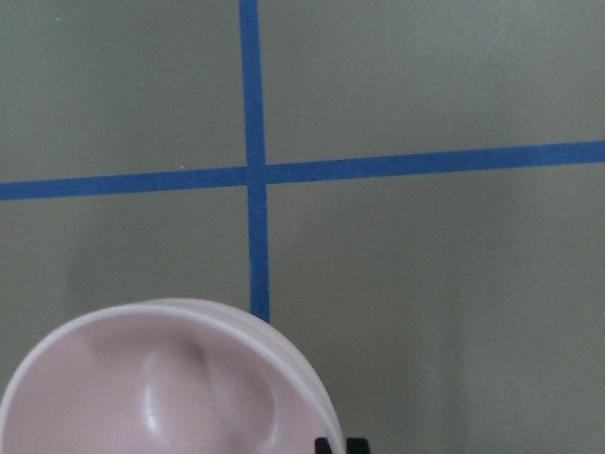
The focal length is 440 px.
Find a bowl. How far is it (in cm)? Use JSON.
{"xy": [158, 375], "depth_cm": 19.9}
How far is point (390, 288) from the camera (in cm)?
21.4
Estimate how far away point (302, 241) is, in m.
0.220
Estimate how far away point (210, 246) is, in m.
0.227
